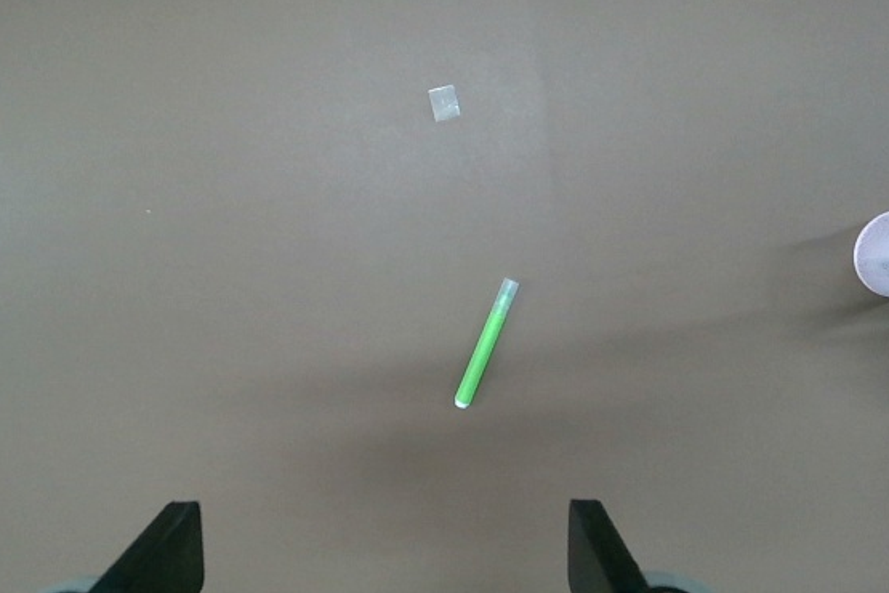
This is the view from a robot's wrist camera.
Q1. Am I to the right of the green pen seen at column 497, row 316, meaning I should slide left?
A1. no

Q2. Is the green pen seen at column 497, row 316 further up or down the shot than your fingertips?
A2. up

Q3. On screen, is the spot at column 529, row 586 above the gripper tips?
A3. no

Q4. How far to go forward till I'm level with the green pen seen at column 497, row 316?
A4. approx. 0.422 meters

